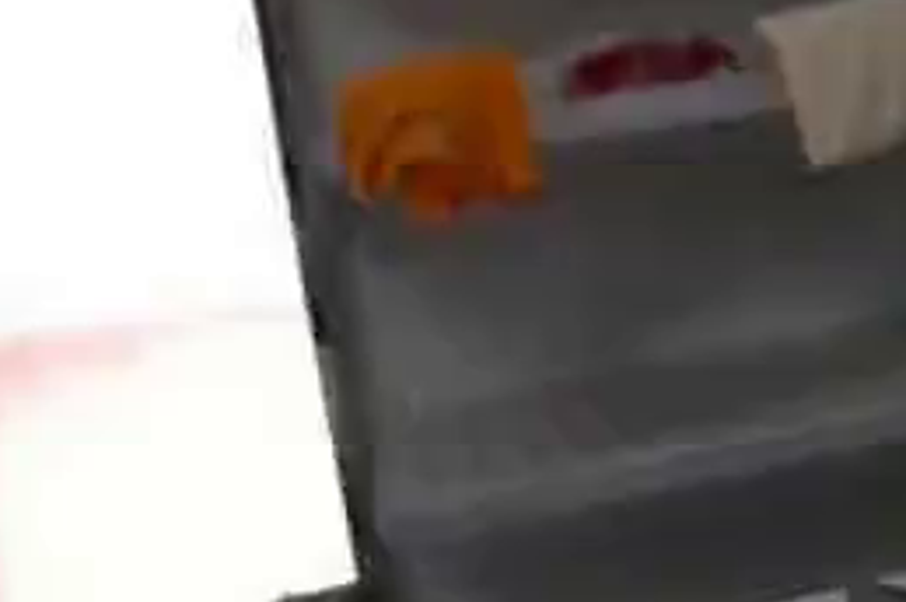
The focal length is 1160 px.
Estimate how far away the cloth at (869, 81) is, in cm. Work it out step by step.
Physical span ≈ 15.5 cm
Endpoints: (852, 0), (885, 150)
Span in the image = √((885 - 852)² + (150 - 0)²) = 154 px
Distance = focal length · physical span / span in the image = 1160 · 15.5 / 154 = 116.8 cm
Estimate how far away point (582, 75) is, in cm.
127.7
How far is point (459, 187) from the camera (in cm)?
109.0
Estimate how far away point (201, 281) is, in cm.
161.6
